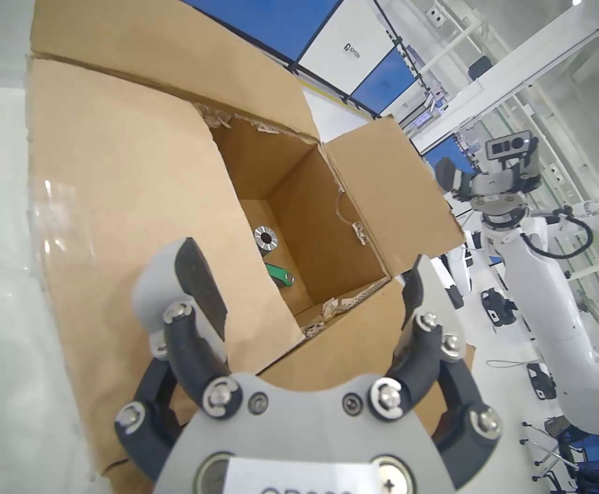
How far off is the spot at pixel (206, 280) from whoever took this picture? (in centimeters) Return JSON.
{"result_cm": 10.4}
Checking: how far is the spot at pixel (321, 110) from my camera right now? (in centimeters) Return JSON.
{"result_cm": 265.8}
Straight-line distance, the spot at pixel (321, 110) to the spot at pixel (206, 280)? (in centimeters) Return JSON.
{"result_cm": 305.7}
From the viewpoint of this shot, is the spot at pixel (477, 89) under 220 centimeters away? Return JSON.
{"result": false}
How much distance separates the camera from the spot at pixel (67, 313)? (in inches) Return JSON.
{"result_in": 3.6}
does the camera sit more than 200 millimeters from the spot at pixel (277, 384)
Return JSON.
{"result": false}
